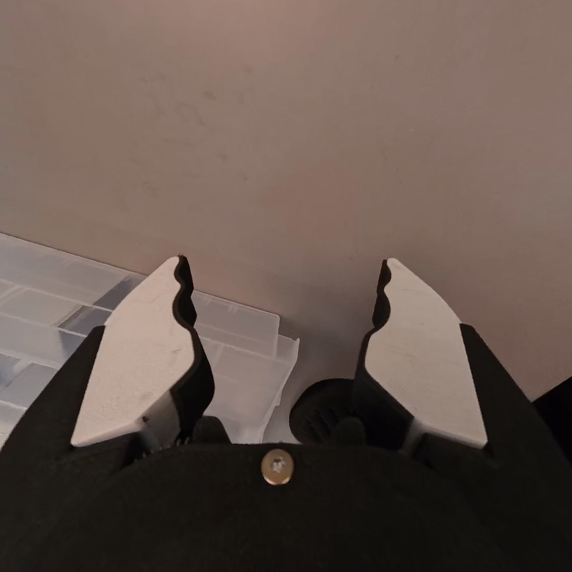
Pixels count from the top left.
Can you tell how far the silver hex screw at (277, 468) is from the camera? About 0.054 metres
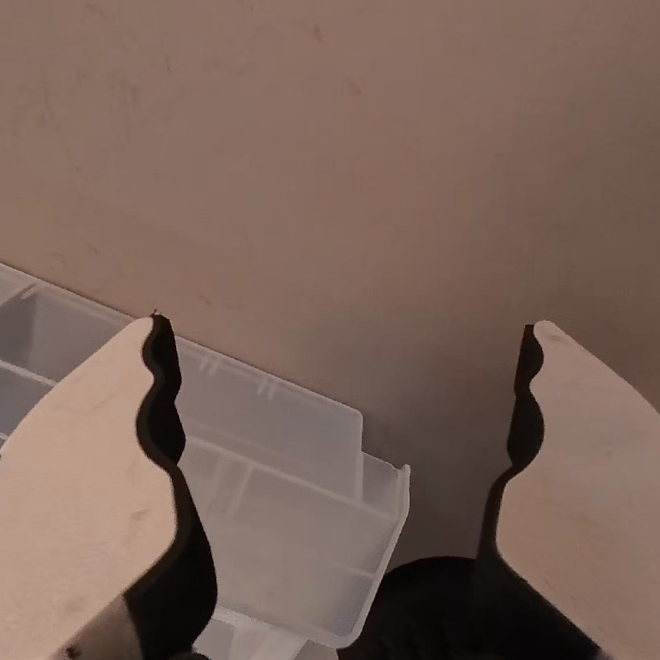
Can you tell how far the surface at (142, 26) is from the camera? About 0.167 metres
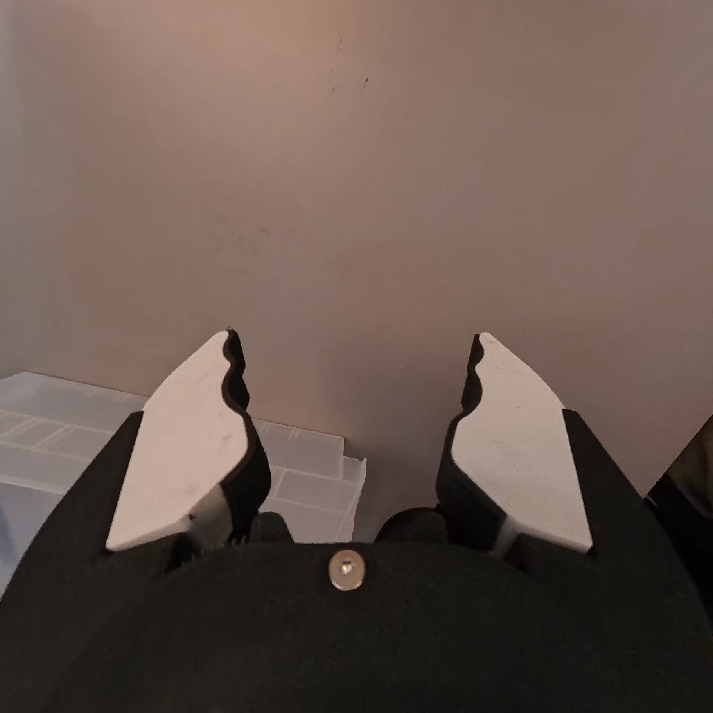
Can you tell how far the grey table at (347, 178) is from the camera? About 0.182 metres
